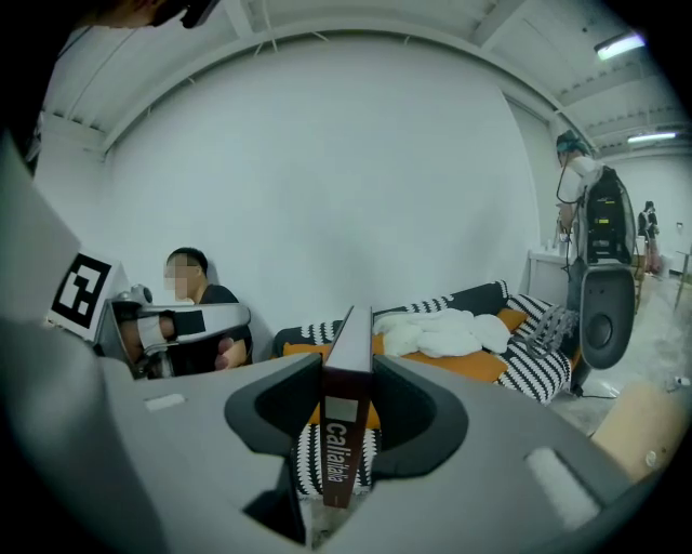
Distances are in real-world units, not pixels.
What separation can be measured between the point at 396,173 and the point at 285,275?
2.563ft

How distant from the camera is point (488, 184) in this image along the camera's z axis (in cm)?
78.3

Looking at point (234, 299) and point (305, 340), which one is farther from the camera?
point (305, 340)

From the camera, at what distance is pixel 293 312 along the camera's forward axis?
83.5 centimetres

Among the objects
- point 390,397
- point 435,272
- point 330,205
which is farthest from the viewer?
point 435,272

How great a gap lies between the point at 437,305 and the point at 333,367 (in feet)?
2.938

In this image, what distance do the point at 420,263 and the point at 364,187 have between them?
49.0cm

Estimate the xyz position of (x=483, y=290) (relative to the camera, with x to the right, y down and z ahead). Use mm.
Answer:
(857, 101, 852)

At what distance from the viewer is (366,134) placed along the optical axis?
0.714 metres

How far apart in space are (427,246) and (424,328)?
0.430m

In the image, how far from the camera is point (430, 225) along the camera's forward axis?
807mm

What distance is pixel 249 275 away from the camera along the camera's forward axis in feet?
2.604

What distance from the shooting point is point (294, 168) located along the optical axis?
28.66 inches

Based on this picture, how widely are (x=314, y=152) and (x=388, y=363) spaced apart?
37.56 inches

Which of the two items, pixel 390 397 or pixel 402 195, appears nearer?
pixel 390 397

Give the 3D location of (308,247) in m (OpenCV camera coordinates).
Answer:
(-0.195, -0.136, 0.791)

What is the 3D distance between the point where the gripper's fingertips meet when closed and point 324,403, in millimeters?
37

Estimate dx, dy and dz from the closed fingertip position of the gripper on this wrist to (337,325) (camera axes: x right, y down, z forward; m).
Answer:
(-0.045, 0.209, 0.715)

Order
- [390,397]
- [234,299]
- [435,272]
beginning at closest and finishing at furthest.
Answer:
1. [390,397]
2. [234,299]
3. [435,272]

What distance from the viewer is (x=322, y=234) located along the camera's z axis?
786 mm

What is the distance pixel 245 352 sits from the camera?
1.932ft

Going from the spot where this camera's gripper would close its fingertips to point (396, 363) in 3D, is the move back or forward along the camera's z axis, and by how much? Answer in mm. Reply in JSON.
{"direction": "back", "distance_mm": 22}

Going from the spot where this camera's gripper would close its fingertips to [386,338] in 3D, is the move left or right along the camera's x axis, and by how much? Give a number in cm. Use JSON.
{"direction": "right", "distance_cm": 18.3}

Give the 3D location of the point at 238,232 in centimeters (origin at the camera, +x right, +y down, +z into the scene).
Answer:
(-58.1, -22.6, 75.7)

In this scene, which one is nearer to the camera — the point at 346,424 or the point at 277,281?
the point at 346,424

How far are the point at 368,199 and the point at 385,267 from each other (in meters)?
0.358

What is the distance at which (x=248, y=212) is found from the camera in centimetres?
74.6
